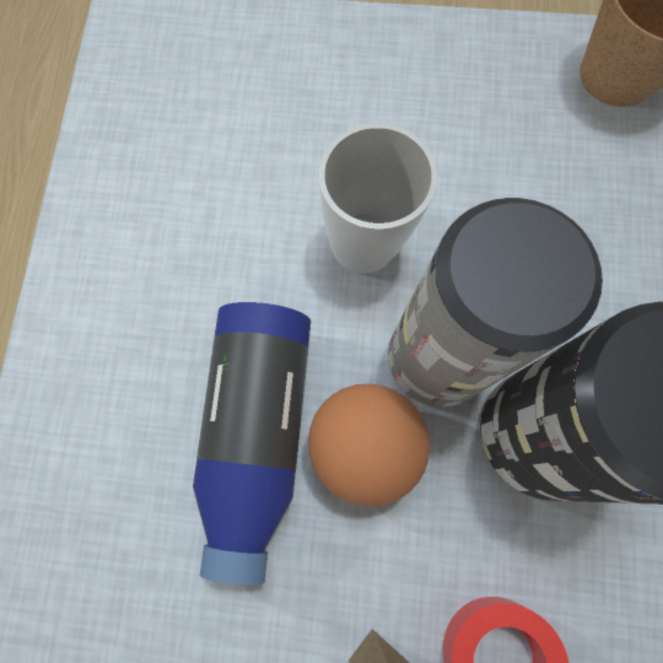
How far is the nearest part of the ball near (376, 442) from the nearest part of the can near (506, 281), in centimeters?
0.8
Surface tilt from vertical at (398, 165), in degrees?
5
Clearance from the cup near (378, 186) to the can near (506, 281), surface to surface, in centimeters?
2.4
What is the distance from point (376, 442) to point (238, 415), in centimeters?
6.2
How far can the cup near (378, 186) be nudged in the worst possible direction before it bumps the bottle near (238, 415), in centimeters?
3.8
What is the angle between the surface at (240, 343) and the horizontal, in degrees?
18
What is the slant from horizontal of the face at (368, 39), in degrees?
0
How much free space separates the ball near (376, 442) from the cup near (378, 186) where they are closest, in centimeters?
6.3
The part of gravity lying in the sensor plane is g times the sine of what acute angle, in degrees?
15
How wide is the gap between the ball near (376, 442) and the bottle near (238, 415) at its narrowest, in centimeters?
0.4
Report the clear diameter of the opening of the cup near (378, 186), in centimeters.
4.7
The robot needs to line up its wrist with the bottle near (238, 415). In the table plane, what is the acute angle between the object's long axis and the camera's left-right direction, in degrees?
85
